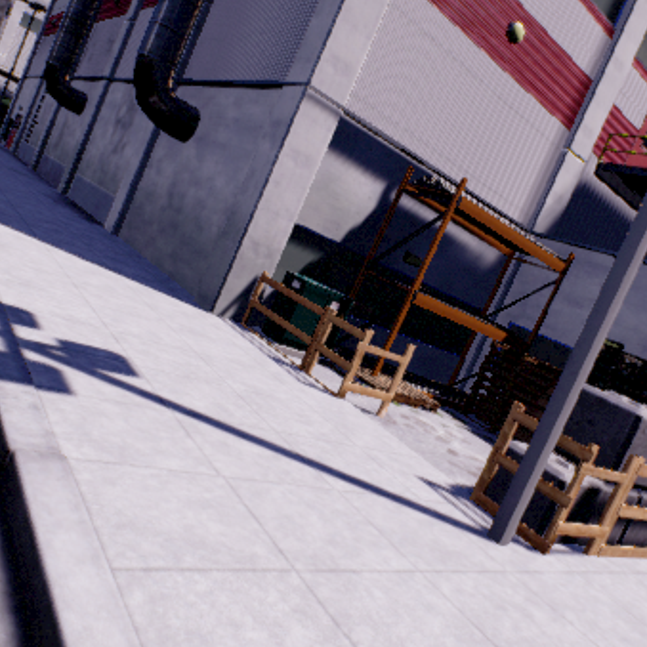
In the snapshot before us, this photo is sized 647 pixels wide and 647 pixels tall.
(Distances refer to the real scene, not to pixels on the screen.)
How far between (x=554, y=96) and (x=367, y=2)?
6.48 meters

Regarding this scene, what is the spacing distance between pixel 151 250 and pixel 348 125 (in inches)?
259

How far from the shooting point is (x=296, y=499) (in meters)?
5.29

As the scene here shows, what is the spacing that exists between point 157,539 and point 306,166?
9790mm

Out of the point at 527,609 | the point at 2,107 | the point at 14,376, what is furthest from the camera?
the point at 2,107

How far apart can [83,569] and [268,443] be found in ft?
10.4

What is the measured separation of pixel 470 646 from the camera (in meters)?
4.07

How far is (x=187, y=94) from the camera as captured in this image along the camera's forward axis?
58.0 feet

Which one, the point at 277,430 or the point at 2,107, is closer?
the point at 277,430

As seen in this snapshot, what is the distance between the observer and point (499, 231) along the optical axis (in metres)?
13.4

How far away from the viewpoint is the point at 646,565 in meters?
7.68

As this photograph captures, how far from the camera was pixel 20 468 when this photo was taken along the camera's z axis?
4.00 metres

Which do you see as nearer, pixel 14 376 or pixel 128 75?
pixel 14 376

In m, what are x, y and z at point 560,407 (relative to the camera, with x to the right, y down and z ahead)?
(2.42, 0.85, 6.06)

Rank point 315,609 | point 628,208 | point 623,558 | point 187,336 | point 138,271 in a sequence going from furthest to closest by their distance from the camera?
point 628,208 → point 138,271 → point 187,336 → point 623,558 → point 315,609

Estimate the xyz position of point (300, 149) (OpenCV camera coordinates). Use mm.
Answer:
(-415, -3509, 12320)

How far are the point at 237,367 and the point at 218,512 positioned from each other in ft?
15.1

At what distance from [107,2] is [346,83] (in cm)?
2307

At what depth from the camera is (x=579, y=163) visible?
16812 millimetres

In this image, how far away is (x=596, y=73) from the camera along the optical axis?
1632 centimetres

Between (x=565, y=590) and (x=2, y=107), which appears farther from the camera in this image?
(x=2, y=107)

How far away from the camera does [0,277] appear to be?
27.7ft

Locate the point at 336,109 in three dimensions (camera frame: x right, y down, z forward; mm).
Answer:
(318, -4381, 12444)
